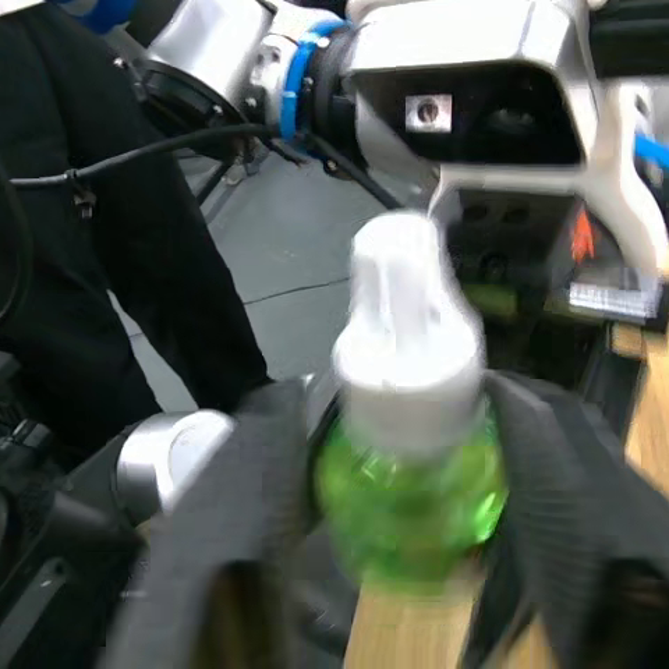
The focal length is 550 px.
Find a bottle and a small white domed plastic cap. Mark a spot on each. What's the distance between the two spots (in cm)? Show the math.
Bottle: at (409, 474), depth ≈ 9.5 cm
Small white domed plastic cap: at (409, 354), depth ≈ 8.9 cm
Offset across the image ≈ 2.1 cm
Depth offset = 9.5 − 8.9 = 0.6 cm
Straight-line distance = √(offset across the image² + depth offset²) = √(2.1² + 0.6²) = 2.2 cm
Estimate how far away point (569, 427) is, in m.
0.074
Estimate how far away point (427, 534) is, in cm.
9.8
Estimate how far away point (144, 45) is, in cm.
24.1
